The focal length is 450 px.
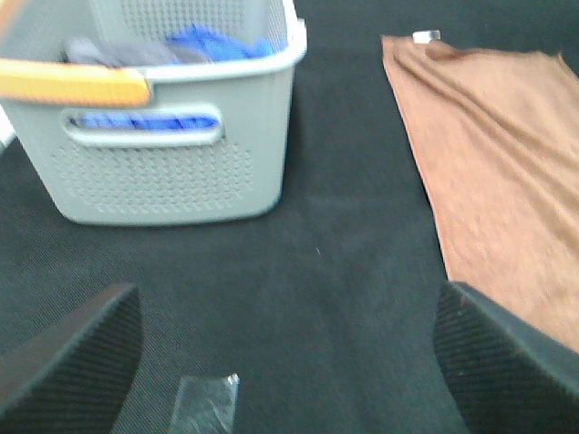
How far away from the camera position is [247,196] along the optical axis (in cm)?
45.7

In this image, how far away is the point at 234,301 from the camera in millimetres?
408

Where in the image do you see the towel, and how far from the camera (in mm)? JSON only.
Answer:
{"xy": [500, 171], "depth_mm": 530}

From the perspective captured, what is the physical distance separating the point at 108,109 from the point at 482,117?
46.2 cm

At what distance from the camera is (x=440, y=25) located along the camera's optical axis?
2.421 feet

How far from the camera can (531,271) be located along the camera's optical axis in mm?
445

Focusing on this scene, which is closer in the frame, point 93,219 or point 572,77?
point 93,219

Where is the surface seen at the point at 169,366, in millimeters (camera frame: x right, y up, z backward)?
(-96, -120, -369)

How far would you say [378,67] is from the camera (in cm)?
65.6

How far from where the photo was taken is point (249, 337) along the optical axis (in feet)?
1.269

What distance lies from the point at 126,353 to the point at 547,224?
0.486 metres

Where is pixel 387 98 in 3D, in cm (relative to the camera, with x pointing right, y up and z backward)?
(13.3, 16.2, -60.9)

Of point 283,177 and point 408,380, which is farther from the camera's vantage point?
point 283,177

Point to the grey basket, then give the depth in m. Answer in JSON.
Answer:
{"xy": [171, 171], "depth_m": 0.406}

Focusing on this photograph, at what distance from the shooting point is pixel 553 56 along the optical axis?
27.31 inches

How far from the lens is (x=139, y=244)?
17.40 inches

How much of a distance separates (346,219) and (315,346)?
144 mm

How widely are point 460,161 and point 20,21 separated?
48.3 cm

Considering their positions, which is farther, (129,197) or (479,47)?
(479,47)
